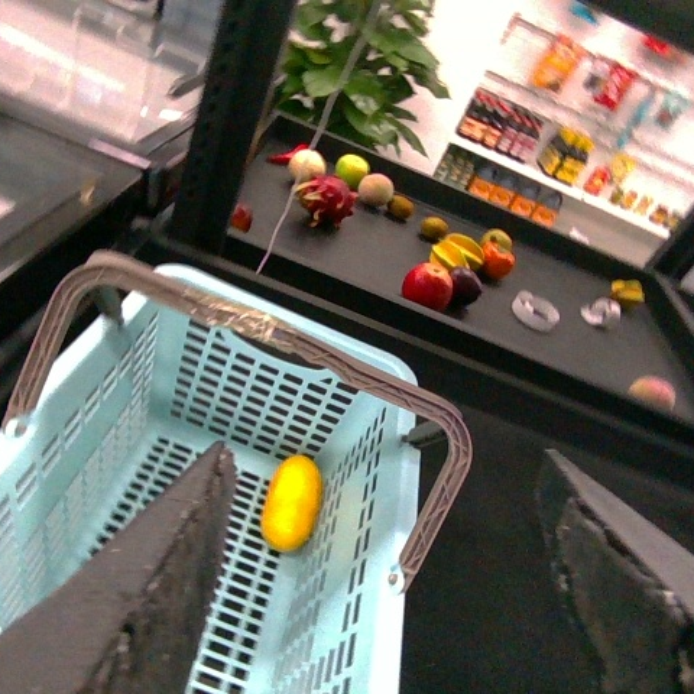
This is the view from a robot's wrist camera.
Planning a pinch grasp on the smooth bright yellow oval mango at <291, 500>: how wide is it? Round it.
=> The smooth bright yellow oval mango at <291, 500> is approximately 6 cm in width.
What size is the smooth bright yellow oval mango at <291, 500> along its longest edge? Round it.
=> In the real world, the longest dimension of the smooth bright yellow oval mango at <291, 500> is about 11 cm.
